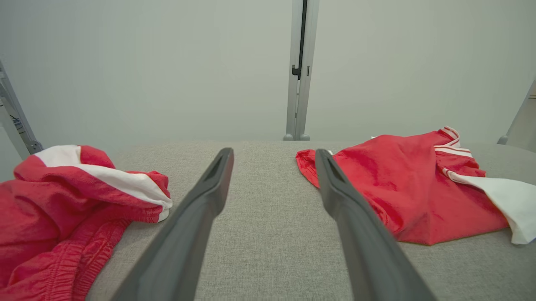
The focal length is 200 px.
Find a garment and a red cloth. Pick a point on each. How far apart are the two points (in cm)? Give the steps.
Garment: pixel (73, 201), depth ≈ 18.4 cm
Red cloth: pixel (432, 210), depth ≈ 26.1 cm
Gap across the image ≈ 40.1 cm
Depth gap = 26.1 − 18.4 = 7.7 cm
Total distance = √(gap across the image² + depth gap²) = √(40.1² + 7.7²) = 40.8 cm
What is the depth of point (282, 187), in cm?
31.5
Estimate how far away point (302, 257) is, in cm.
21.9
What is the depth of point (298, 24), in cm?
65.3
